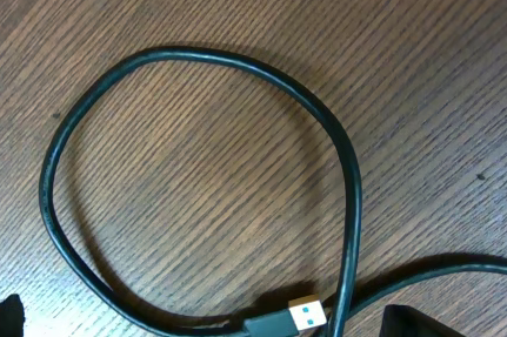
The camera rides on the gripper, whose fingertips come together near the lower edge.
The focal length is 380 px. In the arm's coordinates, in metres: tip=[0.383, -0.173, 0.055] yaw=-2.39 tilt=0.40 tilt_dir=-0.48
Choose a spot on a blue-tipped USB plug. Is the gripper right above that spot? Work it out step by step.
Blue-tipped USB plug: at (300, 316)
Spot straight below the gripper: (228, 259)
Gap right in the picture: about 0.028 m
Gap up in the picture: about -0.019 m
Picture right, in the arm's axes = (cos(yaw), sin(yaw)) = (cos(-2.39), sin(-2.39)) = (-0.731, -0.683)
Picture up, in the arm's axes = (-sin(yaw), cos(yaw)) = (0.683, -0.731)
Move = gap right * picture right + gap up * picture up = 0.028 * (-0.731, -0.683) + (-0.019) * (0.683, -0.731) = (-0.033, -0.005) m
Goal = tip + move = (0.383, -0.173) + (-0.033, -0.005) = (0.350, -0.178) m
Length of the move = sqrt((-0.033)^2 + (-0.005)^2) = 0.033 m
Lined up (within 0.02 m)? 0.033 >= 0.02, so no
